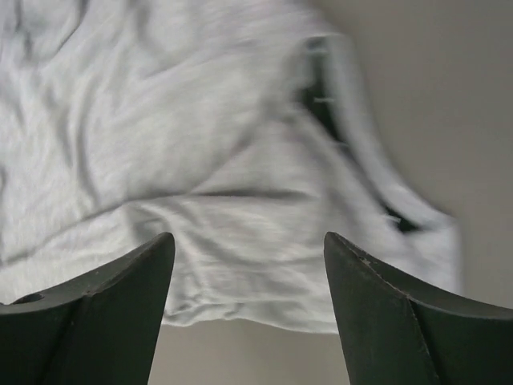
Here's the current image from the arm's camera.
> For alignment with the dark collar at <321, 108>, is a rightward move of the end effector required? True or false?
true
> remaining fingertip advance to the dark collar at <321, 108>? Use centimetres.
9.4 centimeters
